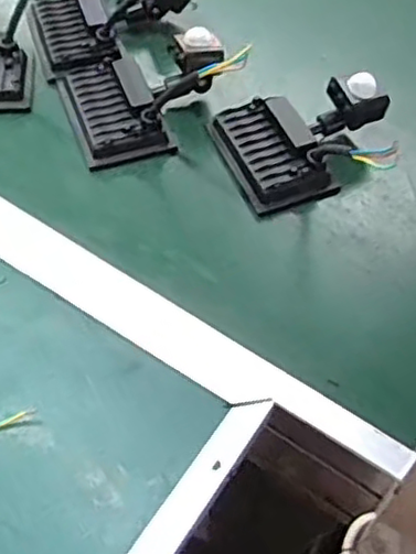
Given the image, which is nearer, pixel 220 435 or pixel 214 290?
pixel 220 435

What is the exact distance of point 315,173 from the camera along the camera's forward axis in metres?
0.563

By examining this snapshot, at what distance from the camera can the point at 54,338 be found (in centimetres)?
48.1

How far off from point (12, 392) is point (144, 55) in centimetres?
34.2

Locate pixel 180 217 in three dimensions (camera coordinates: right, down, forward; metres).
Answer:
(-0.021, -0.046, 0.556)

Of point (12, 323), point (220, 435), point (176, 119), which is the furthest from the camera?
point (176, 119)

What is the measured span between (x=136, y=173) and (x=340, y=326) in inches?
7.99

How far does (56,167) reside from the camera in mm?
577

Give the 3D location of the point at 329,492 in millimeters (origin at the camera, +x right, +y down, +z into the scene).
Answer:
(90, 158, 537)

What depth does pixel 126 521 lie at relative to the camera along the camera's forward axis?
1.369ft

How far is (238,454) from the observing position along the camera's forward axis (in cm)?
43.6

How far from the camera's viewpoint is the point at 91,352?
1.561 feet

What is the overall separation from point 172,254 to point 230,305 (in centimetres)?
5.9

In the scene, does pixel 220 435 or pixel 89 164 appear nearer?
pixel 220 435

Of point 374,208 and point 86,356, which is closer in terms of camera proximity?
point 86,356

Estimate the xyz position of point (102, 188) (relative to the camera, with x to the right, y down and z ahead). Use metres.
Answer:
(-0.082, -0.069, 0.564)

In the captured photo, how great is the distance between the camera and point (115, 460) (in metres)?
0.437

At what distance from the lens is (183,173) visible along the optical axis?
0.582 metres

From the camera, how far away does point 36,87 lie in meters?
0.630

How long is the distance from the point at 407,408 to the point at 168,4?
405 mm

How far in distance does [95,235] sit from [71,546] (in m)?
0.216

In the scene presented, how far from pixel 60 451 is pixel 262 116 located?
1.010 feet

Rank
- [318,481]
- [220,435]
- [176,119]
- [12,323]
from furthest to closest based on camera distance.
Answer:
[176,119], [318,481], [12,323], [220,435]
